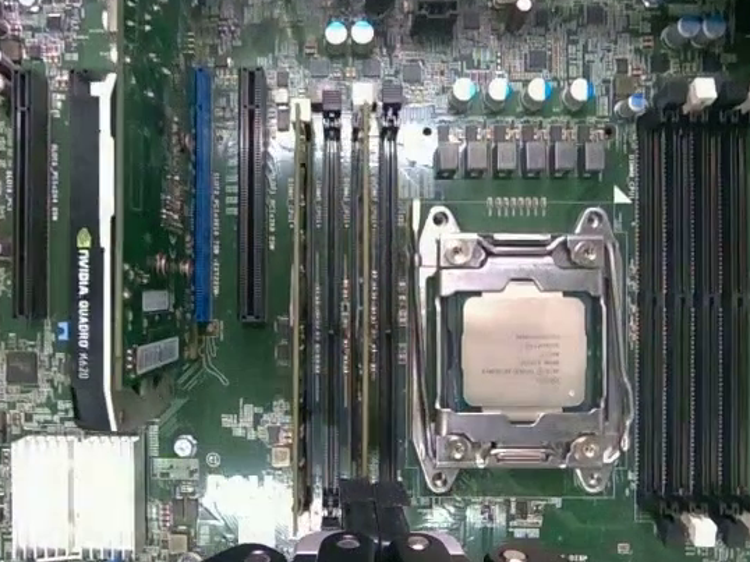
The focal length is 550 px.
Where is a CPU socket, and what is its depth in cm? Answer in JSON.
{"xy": [520, 384], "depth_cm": 19.4}
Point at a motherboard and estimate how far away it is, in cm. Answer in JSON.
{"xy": [262, 229], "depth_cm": 19.9}
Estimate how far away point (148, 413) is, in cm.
15.9
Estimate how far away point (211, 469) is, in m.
0.20
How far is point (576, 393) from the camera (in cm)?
19.3
